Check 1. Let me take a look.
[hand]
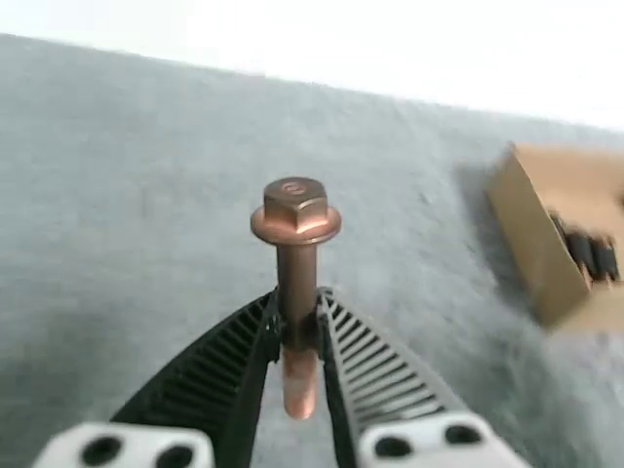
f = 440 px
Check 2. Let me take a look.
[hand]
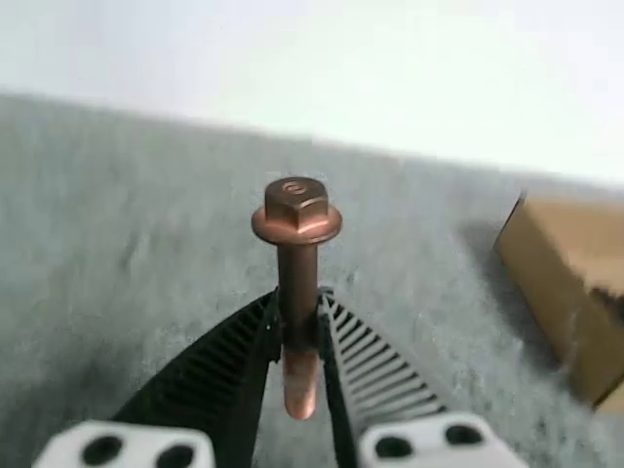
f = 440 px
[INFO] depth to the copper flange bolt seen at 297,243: 9.6 centimeters
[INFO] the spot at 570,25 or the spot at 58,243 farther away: the spot at 570,25
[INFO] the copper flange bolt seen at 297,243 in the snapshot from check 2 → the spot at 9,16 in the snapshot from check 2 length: 43.3 centimeters
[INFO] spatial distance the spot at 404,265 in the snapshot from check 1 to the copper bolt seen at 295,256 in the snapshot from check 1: 22.8 centimeters
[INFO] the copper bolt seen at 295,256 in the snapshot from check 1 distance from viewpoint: 10.2 centimeters
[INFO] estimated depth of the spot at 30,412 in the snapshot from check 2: 19.8 centimeters
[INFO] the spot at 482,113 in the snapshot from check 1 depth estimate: 48.3 centimeters
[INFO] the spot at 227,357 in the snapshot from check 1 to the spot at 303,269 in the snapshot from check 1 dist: 2.7 centimeters
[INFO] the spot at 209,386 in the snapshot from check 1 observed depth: 9.1 centimeters
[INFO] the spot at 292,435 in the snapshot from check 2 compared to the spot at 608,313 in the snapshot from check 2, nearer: the spot at 292,435 in the snapshot from check 2
